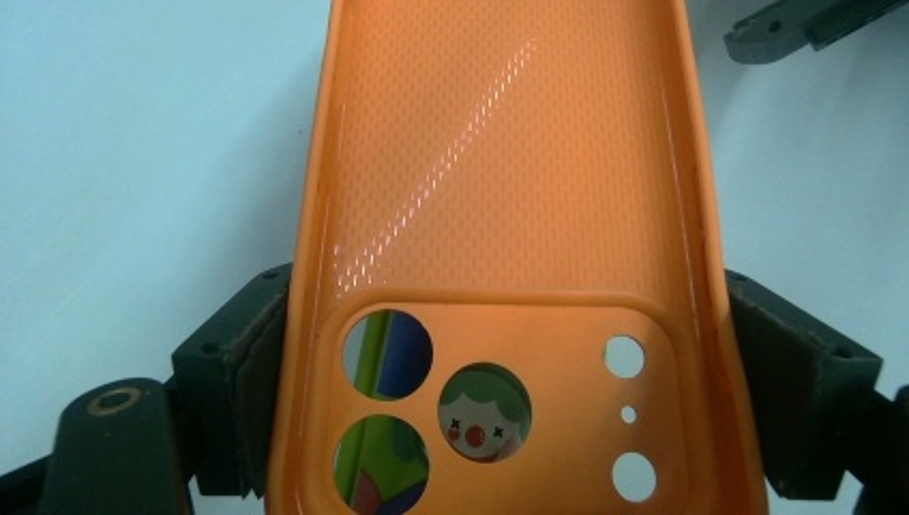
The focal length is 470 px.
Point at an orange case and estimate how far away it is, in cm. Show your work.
Pixel: (509, 209)
Endpoints: (296, 256), (719, 256)
Span in pixels = 719 - 296 = 423 px
True span: about 7.3 cm
Depth = focal length * true span / span in pixels = 470 * 7.3 / 423 = 8.1 cm
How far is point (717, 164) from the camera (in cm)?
18.3
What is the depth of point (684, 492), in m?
0.075
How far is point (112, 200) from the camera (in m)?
0.166
